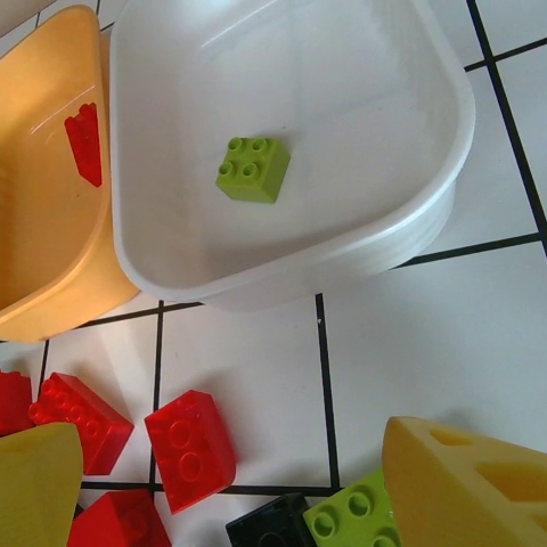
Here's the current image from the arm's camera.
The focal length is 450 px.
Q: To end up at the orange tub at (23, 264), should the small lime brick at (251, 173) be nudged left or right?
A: Left.
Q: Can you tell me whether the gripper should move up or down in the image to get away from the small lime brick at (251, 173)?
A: Down.
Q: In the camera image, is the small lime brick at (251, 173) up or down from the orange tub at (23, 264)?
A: Up.
